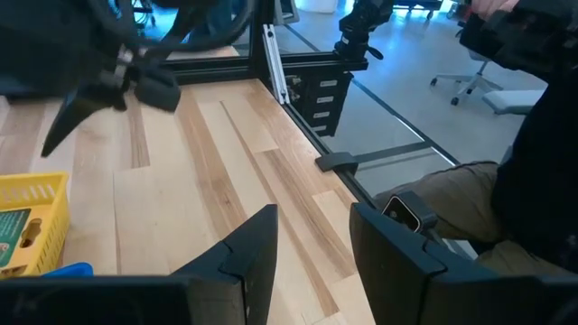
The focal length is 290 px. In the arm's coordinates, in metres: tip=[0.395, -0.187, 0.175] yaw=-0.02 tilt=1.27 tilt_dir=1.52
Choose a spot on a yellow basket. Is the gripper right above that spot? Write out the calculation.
Yellow basket: pixel (34, 217)
Where the gripper would land: below the image
Gap right in the image ≈ -0.235 m
Gap up in the image ≈ 0.109 m
Image right, in the arm's axes = (cos(yaw), sin(yaw)) = (cos(-0.02), sin(-0.02)) = (1.000, -0.020)
Image up, in the arm's axes = (-sin(yaw), cos(yaw)) = (0.020, 1.000)
Move = gap right · image right + gap up · image up = -0.235 · (1.000, -0.020) + 0.109 · (0.020, 1.000) = (-0.233, 0.114) m
Goal = tip + move = (0.395, -0.187) + (-0.233, 0.114) = (0.162, -0.073) m
Distance to move = √((-0.233)² + 0.114²) = 0.259 m
Lined up (within 0.02 m)? 0.259 ≥ 0.02, so no
